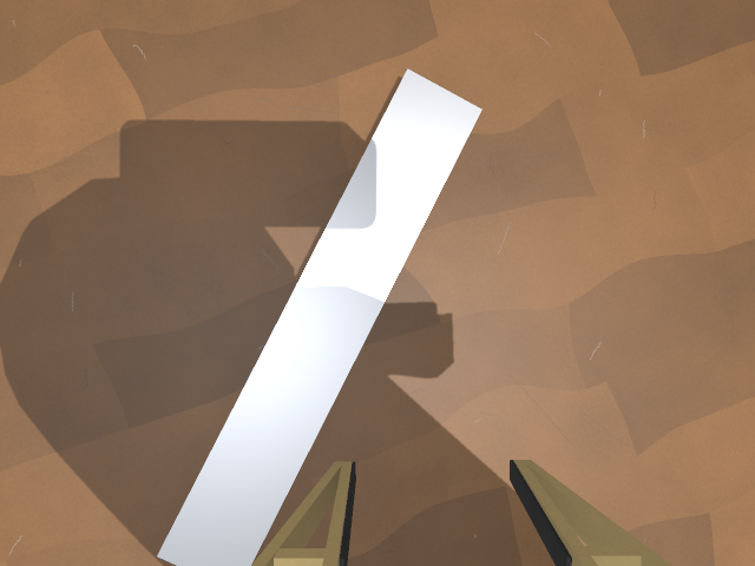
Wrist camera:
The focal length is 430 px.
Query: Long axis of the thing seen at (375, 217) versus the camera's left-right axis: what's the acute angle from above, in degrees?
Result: 63 degrees
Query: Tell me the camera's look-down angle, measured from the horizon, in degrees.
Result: 86 degrees
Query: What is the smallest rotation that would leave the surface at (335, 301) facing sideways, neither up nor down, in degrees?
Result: 90 degrees
